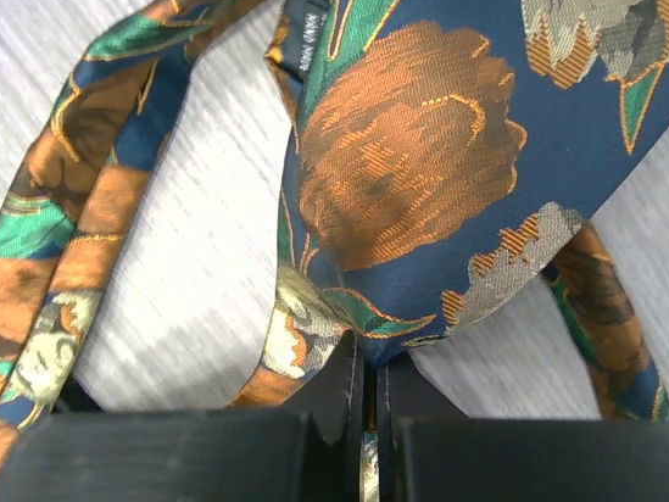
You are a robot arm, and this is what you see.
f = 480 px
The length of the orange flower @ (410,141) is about 5cm.
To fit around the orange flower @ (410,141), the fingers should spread 4cm.
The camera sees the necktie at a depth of 9cm.
